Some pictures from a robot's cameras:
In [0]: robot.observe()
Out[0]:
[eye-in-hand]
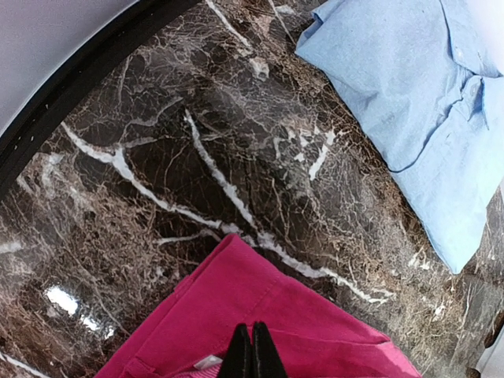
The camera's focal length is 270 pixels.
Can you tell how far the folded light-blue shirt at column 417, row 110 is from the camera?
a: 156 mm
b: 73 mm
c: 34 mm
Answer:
a
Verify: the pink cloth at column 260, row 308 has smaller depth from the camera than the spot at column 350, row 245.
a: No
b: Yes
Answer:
b
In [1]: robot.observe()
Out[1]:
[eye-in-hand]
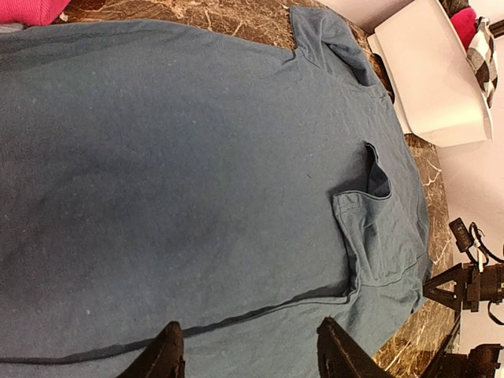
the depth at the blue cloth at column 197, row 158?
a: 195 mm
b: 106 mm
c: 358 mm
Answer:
a
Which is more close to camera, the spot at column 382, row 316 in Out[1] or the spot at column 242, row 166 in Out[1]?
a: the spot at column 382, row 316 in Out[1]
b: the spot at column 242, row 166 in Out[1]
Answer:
b
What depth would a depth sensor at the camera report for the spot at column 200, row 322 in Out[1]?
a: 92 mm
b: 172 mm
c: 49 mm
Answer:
b
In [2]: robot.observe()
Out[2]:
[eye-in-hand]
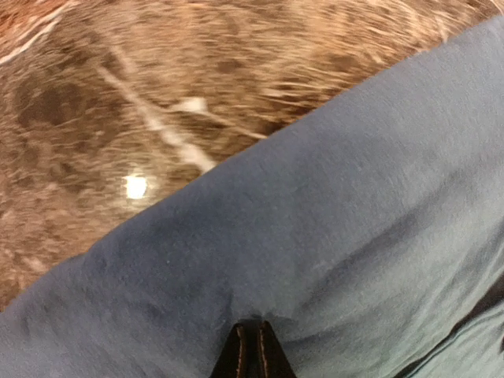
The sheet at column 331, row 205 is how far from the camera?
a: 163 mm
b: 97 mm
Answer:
b
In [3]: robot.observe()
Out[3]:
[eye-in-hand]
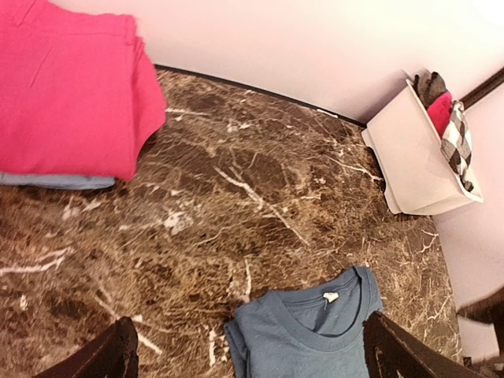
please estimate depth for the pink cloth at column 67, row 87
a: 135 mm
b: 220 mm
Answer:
b
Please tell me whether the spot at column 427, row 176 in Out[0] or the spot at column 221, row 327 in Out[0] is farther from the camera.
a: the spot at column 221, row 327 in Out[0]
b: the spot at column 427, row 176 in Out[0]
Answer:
b
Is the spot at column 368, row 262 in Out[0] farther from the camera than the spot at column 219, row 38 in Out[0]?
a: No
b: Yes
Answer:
b
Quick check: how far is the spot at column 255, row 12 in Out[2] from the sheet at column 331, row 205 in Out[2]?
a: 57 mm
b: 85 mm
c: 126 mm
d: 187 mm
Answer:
b
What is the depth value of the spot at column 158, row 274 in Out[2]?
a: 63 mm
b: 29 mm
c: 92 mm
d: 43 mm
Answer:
c
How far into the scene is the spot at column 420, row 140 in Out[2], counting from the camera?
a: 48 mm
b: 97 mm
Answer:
b
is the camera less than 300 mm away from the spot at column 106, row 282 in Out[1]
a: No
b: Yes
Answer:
b
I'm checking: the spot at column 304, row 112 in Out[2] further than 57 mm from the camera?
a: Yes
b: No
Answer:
a
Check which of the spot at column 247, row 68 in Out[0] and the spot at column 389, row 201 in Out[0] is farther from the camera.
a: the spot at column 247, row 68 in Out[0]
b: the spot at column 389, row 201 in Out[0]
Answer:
b
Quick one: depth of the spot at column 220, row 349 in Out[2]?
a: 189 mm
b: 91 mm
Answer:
b
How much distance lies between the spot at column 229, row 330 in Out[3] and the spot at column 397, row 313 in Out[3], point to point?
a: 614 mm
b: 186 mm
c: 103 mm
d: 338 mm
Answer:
d
